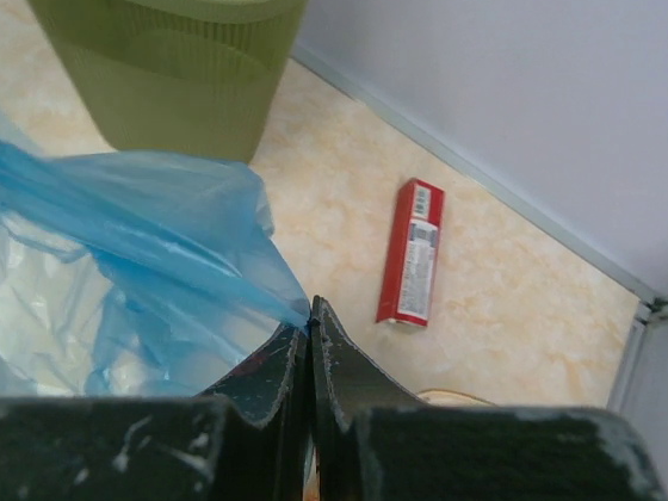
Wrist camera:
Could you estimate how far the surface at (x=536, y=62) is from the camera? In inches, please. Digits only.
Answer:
20.5
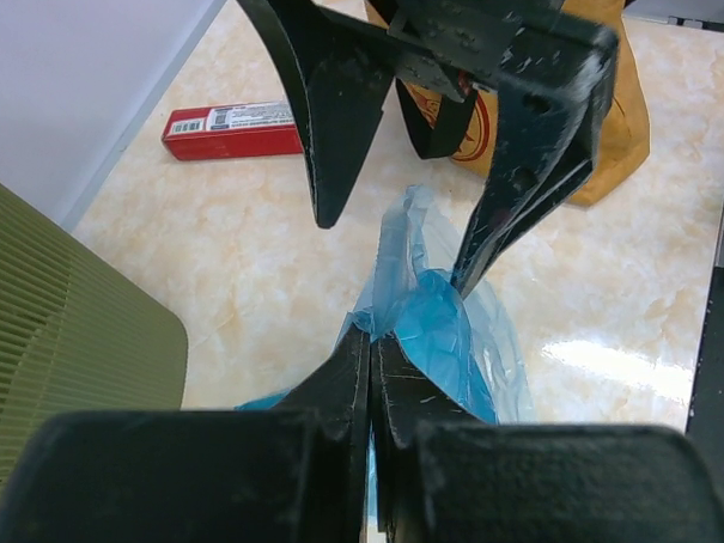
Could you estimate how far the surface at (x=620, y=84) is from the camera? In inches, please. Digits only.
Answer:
16.9
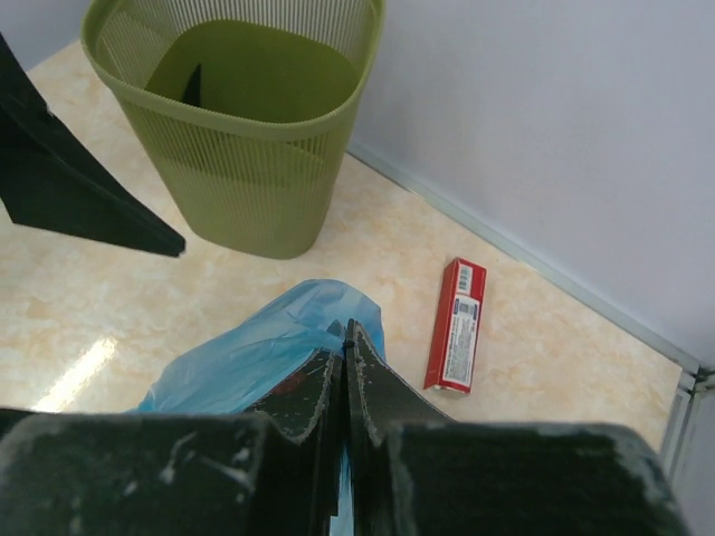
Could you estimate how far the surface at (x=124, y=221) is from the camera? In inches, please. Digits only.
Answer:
7.8
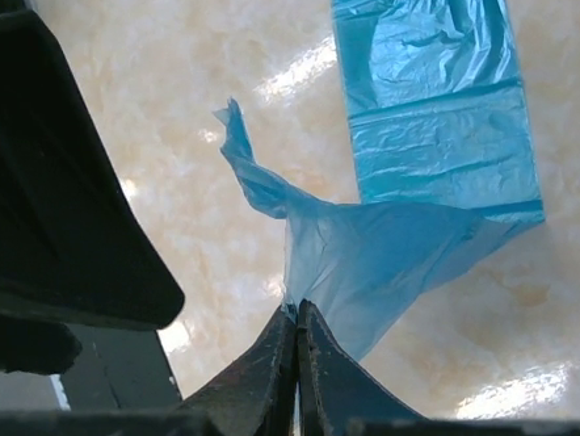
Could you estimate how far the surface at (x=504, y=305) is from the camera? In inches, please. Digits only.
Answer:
12.5
